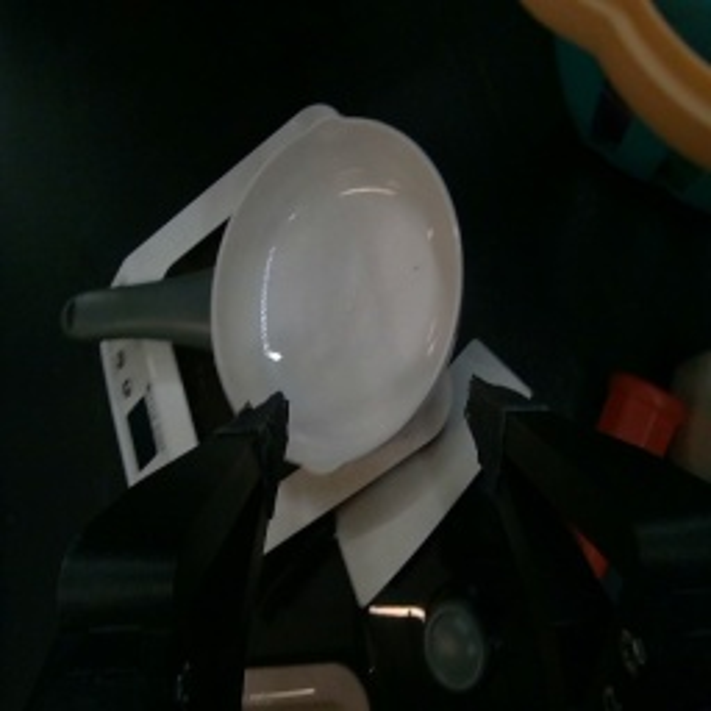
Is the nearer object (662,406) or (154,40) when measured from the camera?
(662,406)

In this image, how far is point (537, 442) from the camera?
101mm

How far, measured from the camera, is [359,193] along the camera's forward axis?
0.666 feet

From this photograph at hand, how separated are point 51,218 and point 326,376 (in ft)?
0.866

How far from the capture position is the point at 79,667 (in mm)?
66

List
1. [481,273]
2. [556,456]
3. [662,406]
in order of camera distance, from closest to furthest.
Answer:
[556,456], [662,406], [481,273]

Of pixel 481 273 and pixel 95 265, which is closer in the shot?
pixel 481 273

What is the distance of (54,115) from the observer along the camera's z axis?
346 millimetres

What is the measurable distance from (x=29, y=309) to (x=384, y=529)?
28.3 cm

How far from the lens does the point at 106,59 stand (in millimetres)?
343

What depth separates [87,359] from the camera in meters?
0.289

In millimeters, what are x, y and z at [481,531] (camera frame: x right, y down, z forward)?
(60, 64, 209)

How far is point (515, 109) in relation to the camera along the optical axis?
0.248m

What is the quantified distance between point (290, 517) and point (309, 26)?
243 mm

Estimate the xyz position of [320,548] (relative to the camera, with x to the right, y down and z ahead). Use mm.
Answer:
(-19, 77, 228)

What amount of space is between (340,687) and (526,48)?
0.282 metres

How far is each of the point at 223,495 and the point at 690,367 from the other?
0.206 metres

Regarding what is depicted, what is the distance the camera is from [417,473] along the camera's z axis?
0.695 feet

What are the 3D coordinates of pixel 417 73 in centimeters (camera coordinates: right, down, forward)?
(3.7, -13.0, 26.8)

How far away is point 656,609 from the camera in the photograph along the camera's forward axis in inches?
2.74

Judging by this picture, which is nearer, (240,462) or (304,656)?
(240,462)

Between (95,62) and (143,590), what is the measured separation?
15.16 inches

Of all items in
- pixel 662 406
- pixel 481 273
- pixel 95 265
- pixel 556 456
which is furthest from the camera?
pixel 95 265
